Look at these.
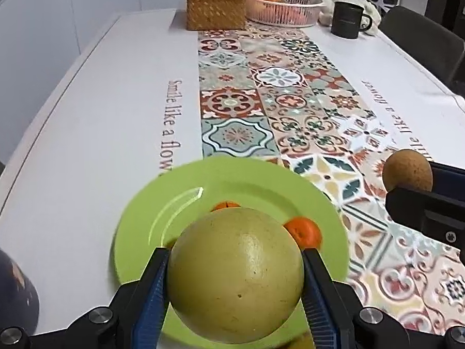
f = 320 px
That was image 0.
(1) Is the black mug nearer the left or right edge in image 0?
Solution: right
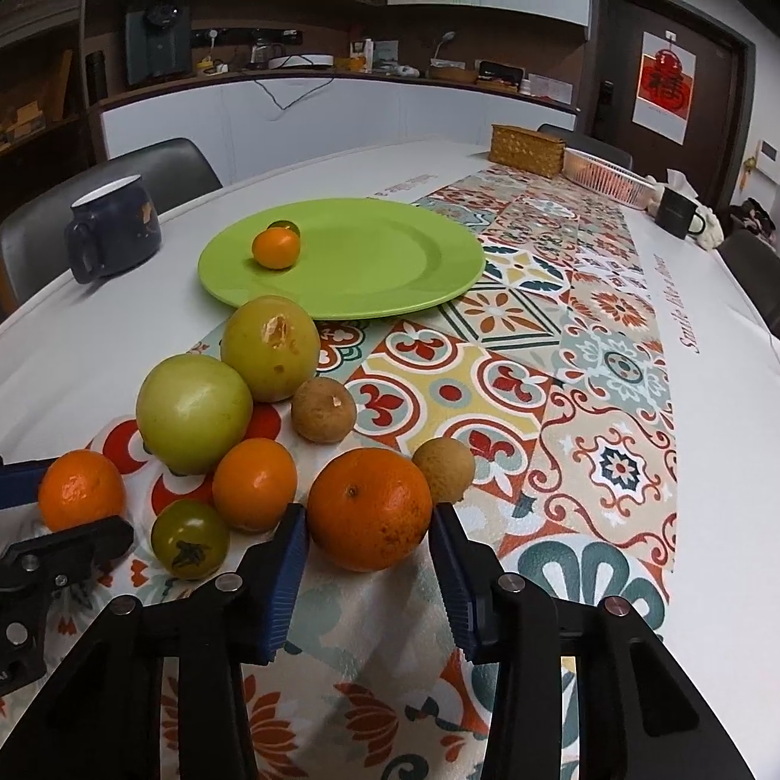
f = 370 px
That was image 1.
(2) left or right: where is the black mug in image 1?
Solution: left
